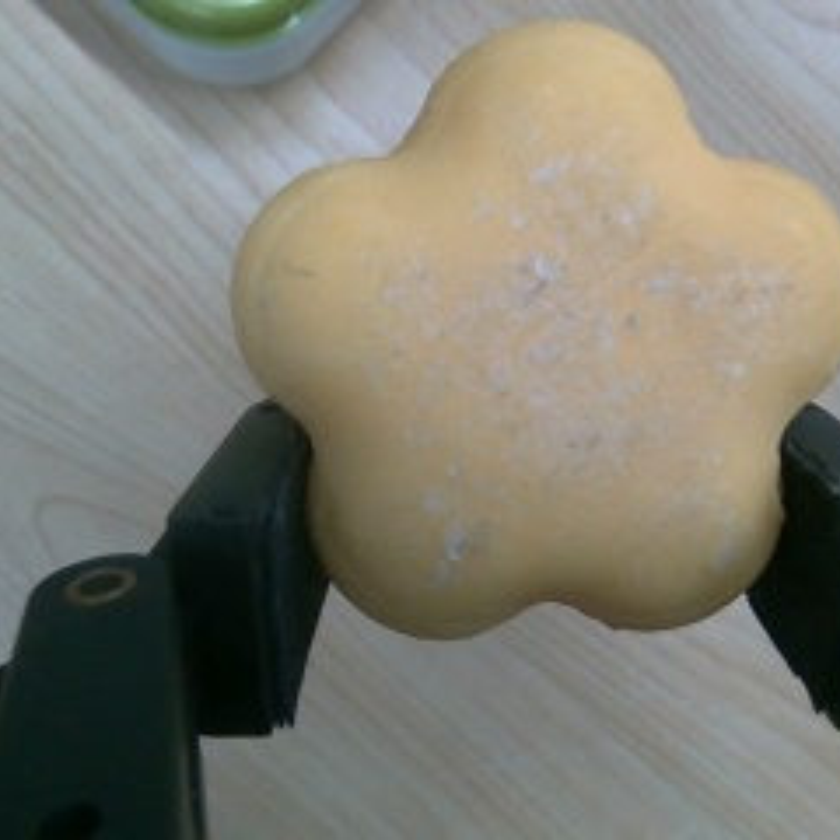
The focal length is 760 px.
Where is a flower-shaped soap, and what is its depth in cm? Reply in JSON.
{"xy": [544, 295], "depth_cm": 6.7}
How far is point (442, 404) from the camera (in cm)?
6.9
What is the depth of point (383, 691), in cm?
18.3
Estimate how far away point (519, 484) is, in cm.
7.1
